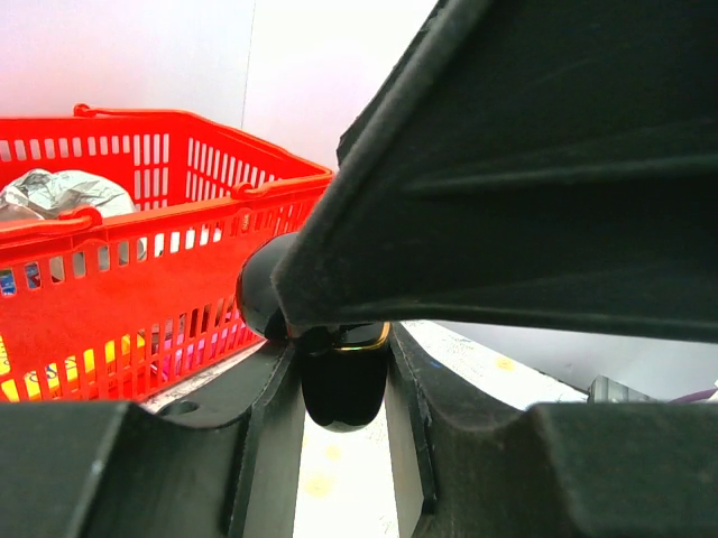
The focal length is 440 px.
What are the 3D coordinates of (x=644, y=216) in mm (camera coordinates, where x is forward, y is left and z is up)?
(61, -41, 8)

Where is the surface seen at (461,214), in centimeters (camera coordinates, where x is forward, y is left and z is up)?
(6.6, -1.7, 0.9)

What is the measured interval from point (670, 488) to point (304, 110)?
814 millimetres

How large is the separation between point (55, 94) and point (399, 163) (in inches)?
25.80

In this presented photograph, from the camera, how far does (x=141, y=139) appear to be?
2.037 feet

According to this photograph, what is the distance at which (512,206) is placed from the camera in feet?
0.21

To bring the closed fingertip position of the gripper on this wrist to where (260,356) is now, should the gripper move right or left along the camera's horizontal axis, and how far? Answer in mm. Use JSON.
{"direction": "left", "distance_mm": 20}

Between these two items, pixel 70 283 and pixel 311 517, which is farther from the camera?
pixel 311 517

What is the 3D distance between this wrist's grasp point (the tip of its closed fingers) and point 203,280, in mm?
326

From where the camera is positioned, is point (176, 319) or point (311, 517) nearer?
point (311, 517)

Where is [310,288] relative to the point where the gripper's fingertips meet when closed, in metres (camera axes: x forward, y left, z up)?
(-0.070, 0.006, 0.015)

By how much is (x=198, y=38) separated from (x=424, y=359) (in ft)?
2.48

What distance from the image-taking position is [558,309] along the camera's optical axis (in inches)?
2.62

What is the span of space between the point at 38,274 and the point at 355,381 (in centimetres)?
31.5

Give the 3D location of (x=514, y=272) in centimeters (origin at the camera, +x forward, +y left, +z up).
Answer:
(6.9, -2.6, 0.0)

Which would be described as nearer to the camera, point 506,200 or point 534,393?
point 506,200

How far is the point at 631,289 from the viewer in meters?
0.06

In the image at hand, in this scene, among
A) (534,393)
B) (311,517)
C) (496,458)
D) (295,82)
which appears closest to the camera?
(496,458)

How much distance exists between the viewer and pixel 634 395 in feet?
2.16

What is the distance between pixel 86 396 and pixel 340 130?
0.56m

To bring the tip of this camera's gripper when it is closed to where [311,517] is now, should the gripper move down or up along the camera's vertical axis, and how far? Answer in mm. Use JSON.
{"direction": "down", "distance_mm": 205}

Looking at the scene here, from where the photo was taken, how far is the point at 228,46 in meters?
0.75

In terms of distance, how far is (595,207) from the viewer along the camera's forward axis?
0.06 metres

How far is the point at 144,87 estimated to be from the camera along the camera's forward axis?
2.142 feet

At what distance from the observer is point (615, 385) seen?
669 mm

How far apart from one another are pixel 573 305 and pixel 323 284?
0.04 m

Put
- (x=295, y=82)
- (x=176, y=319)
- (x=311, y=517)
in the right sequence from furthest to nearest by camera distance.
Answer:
(x=295, y=82), (x=176, y=319), (x=311, y=517)
